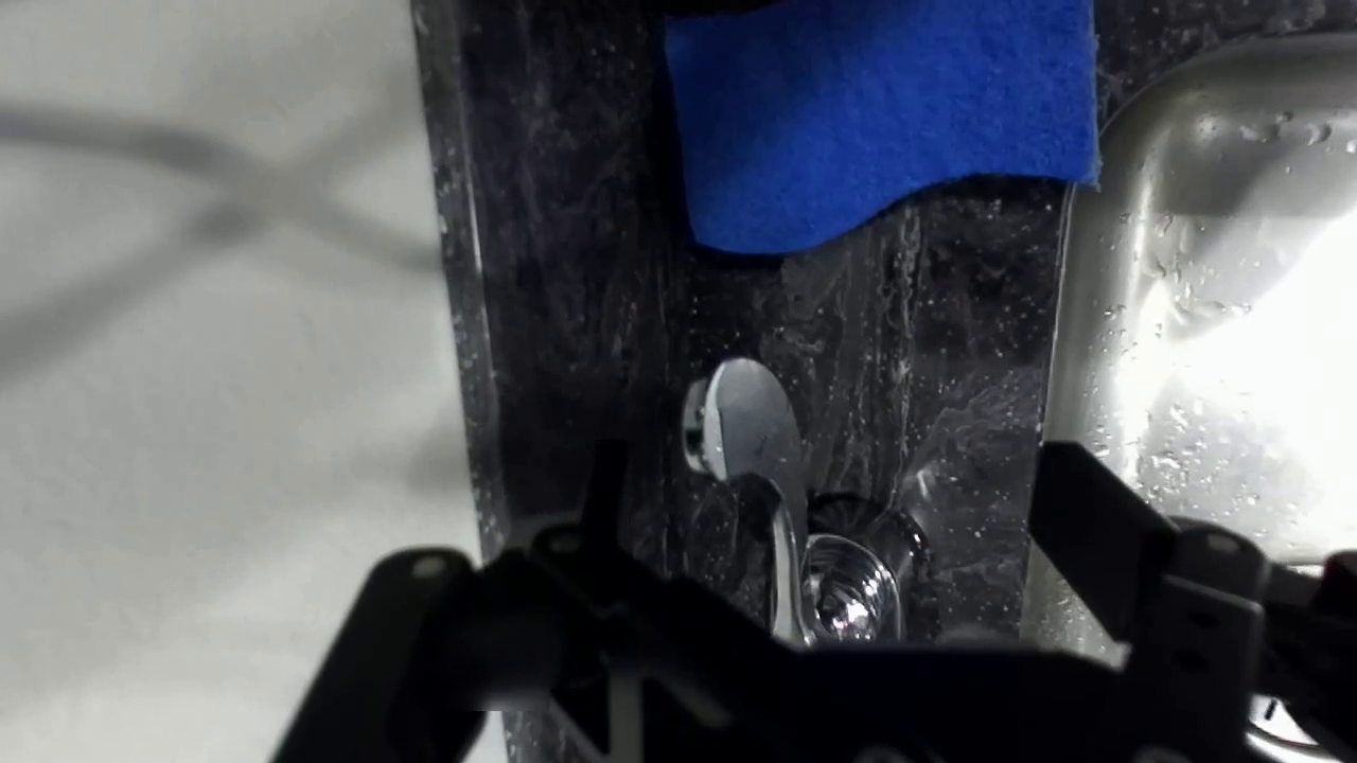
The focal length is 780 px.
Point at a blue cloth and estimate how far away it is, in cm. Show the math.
Position in the image: (879, 116)
Opposite edges: (676, 127), (1096, 127)
Size in pixels = 1096 - 676 = 420 px
Real size ~ 11.2 cm
Distance = focal length * real size / size in pixels = 780 * 11.2 / 420 = 20.8 cm
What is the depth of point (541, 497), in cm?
22.0
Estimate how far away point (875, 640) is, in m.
0.251
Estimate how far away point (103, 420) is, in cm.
12.9
